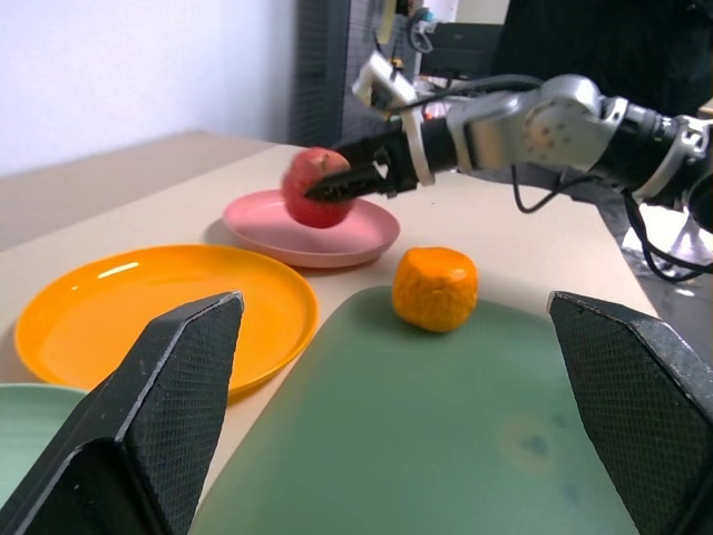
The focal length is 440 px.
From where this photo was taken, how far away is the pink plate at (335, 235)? 48.2 cm.
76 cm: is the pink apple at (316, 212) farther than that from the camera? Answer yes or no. No.
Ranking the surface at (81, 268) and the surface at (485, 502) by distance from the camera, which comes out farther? The surface at (81, 268).
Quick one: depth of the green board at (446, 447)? 24.5 cm.
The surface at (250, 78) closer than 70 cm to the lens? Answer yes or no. No.
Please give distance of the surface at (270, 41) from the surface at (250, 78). 11.8 cm.
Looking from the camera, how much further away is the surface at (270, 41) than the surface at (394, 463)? 81.8 cm.
